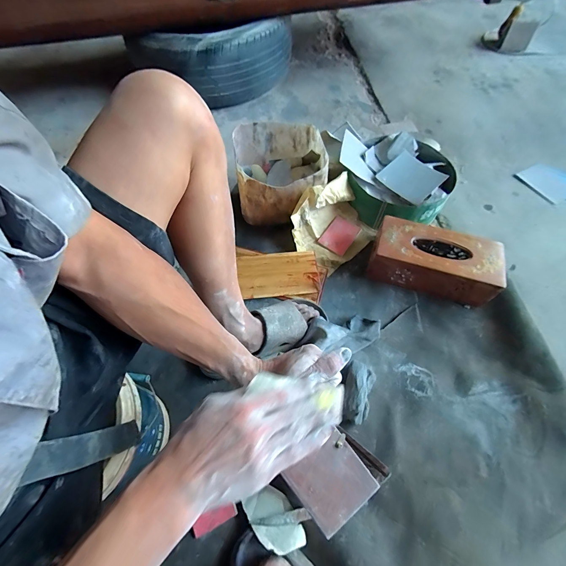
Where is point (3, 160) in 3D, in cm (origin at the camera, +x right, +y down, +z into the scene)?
(-20.2, -8.8, 21.6)

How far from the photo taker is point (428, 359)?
2.037 ft

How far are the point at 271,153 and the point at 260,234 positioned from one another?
230 millimetres

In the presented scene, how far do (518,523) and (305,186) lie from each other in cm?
70.3

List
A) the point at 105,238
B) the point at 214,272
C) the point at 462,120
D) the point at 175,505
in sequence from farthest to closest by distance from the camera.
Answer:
the point at 462,120
the point at 214,272
the point at 105,238
the point at 175,505

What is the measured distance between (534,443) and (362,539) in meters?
0.349

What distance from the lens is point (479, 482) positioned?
50.2 cm

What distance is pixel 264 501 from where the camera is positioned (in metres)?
0.506

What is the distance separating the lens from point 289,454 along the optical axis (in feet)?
0.947

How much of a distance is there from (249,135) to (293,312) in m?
0.457

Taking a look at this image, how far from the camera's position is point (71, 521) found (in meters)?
0.285

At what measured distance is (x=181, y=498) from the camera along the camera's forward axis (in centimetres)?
24.3

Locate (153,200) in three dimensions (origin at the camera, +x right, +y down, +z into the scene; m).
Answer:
(-0.154, -0.097, 0.357)

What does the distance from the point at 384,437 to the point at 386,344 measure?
180 mm

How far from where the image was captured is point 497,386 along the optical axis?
58.9 centimetres

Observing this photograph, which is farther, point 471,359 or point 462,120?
point 462,120

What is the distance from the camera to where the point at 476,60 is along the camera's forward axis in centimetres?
118.8

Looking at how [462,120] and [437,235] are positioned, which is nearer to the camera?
[437,235]

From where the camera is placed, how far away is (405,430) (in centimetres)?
55.3

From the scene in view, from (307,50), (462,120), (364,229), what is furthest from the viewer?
(307,50)

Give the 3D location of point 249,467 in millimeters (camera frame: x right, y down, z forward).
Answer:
(-29, 162, 264)

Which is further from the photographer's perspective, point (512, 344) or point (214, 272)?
point (512, 344)

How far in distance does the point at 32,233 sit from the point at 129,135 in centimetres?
17.1
